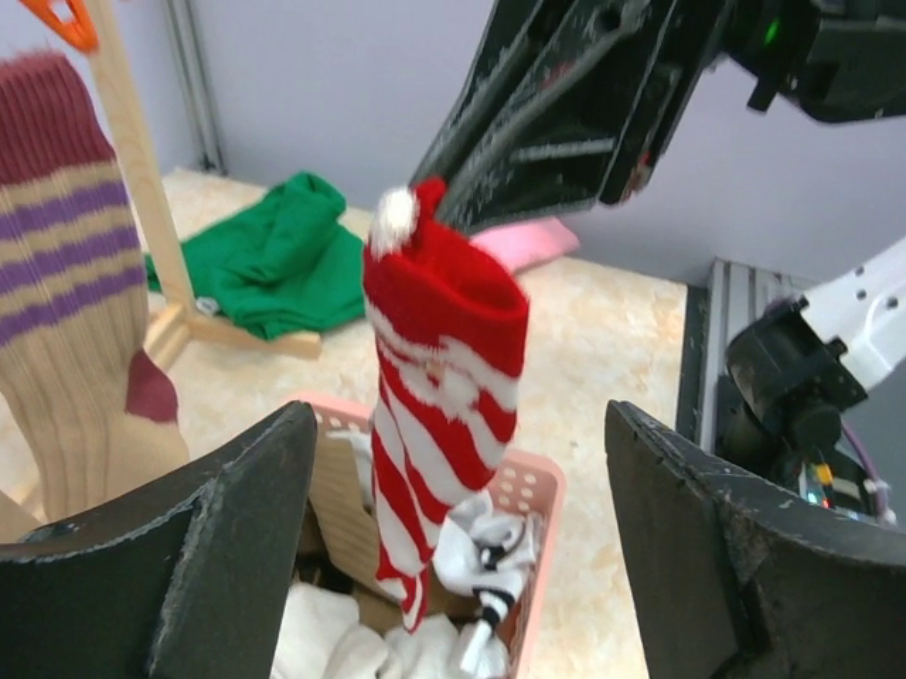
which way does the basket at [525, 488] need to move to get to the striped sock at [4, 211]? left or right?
left

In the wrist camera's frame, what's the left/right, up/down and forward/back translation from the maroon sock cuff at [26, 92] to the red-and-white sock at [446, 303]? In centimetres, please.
15 to the right, 8 down, 7 back

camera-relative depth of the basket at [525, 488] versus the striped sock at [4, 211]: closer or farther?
farther

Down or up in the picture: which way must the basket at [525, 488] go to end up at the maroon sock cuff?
up

